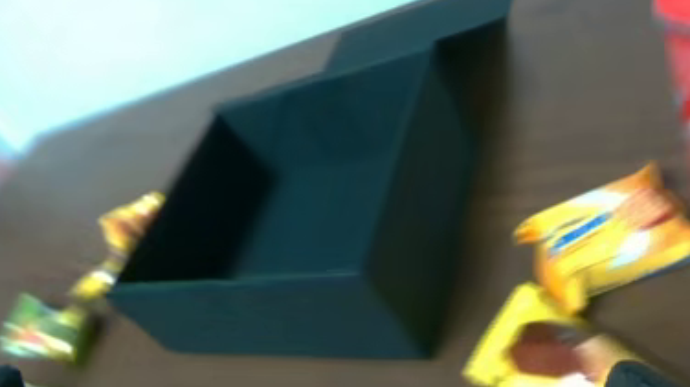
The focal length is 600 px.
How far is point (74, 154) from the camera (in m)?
0.876
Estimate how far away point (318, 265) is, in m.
0.407
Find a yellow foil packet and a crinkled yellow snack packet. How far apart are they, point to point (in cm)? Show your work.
Yellow foil packet: pixel (542, 360), depth ≈ 25.9 cm
Crinkled yellow snack packet: pixel (612, 235), depth ≈ 27.9 cm
Gap across the image ≈ 6.7 cm
Depth gap = 27.9 − 25.9 = 2.0 cm
Straight-line distance = √(gap across the image² + depth gap²) = √(6.7² + 2.0²) = 7.0 cm
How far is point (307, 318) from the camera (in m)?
0.314
